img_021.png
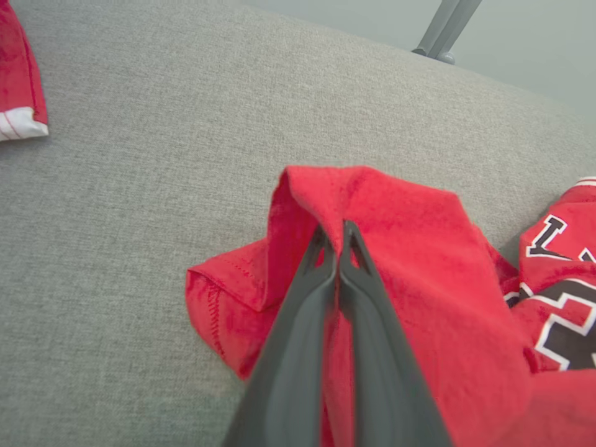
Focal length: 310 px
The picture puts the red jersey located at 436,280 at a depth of 121 mm.
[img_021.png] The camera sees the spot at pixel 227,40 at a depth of 253 mm.
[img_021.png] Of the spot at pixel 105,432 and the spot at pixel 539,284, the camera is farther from the spot at pixel 539,284.
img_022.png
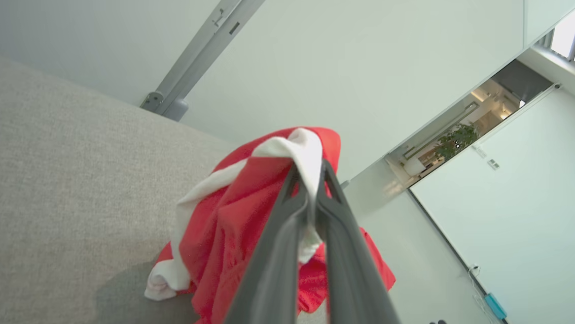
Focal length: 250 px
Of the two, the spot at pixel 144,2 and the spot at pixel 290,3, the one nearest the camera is the spot at pixel 144,2.
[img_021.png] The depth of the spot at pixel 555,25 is 524 mm.
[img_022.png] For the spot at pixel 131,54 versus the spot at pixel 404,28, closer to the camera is the spot at pixel 131,54.
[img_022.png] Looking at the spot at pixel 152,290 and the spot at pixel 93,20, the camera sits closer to the spot at pixel 152,290.
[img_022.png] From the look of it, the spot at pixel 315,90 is 821 mm from the camera.
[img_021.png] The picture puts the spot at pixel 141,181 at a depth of 175 mm.
